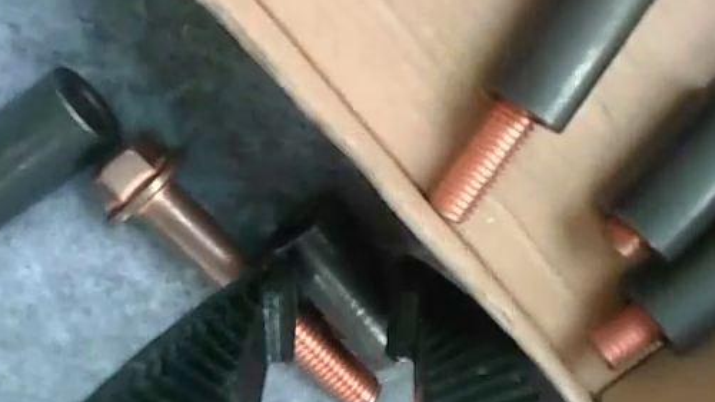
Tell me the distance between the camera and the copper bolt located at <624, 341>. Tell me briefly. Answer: Roughly 13.3 cm.
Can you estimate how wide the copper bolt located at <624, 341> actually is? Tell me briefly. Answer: Close to 1.3 cm.
